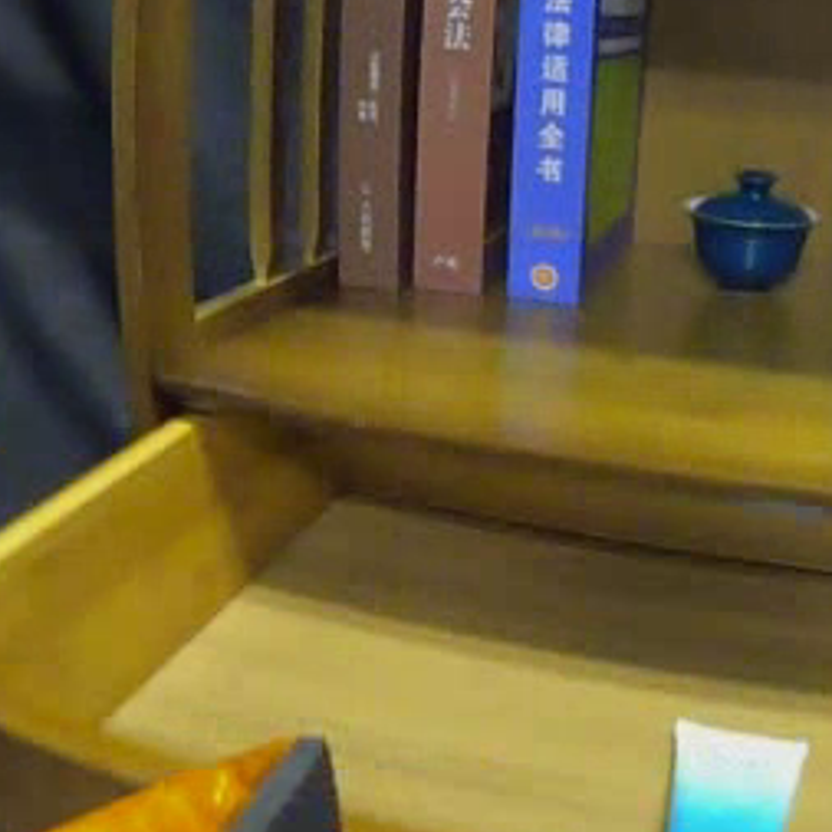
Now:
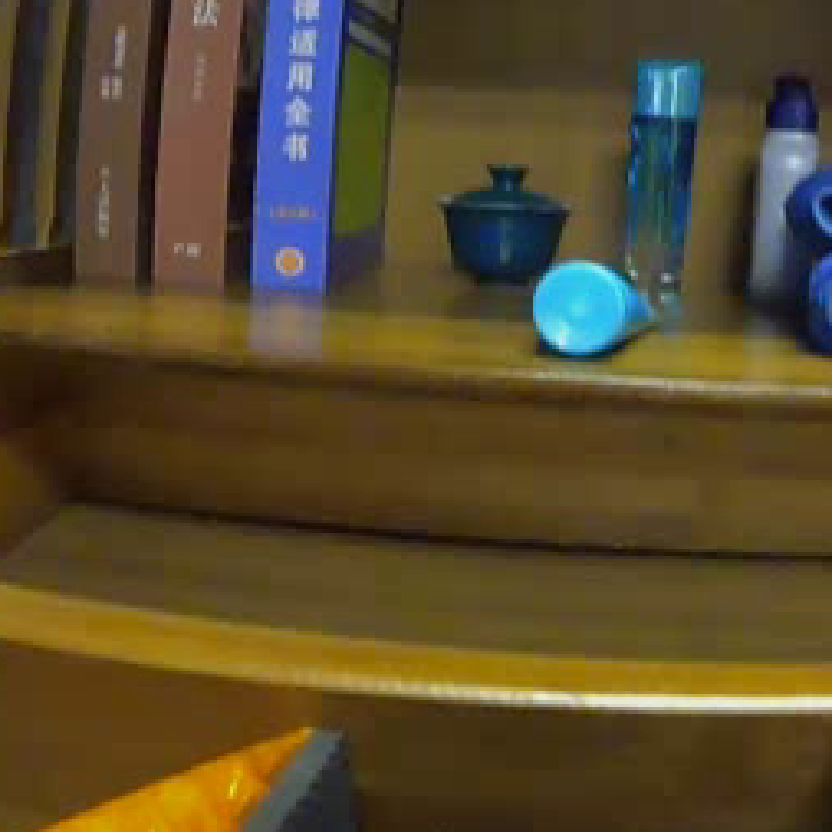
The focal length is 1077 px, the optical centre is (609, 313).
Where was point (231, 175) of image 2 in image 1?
[488, 188]
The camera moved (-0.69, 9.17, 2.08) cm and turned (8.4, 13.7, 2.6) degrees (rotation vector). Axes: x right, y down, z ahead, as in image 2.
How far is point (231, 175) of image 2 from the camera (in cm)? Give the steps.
Match in image 1: (488, 188)
Lens distortion: too large to triangulate
Depth by eye ≈ 49.9 cm
